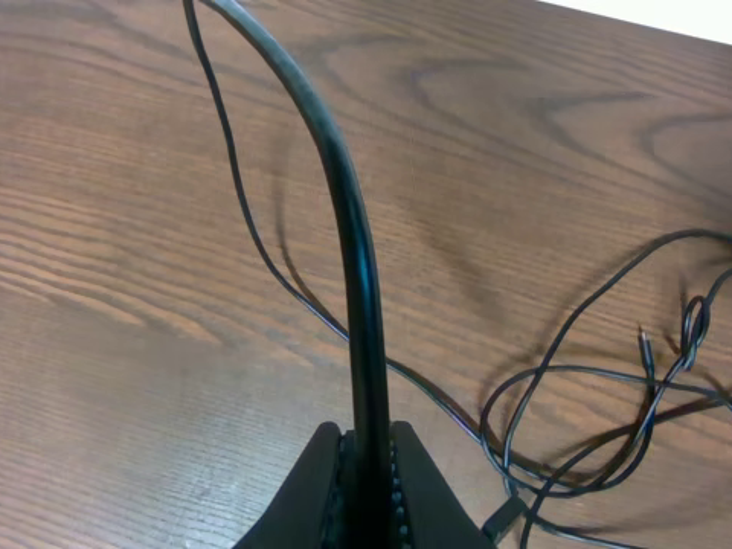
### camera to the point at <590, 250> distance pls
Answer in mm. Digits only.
397

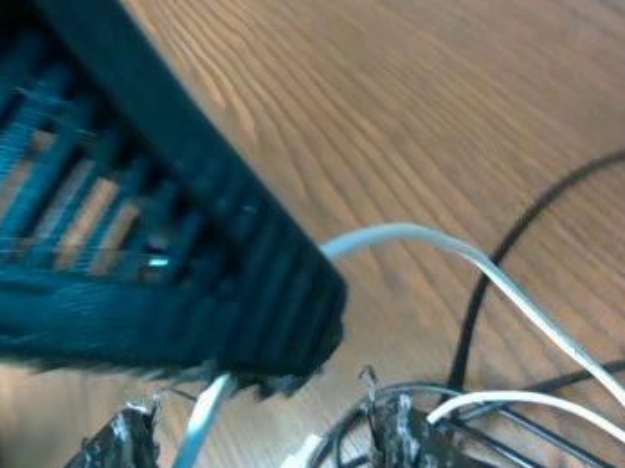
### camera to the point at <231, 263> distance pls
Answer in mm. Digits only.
73

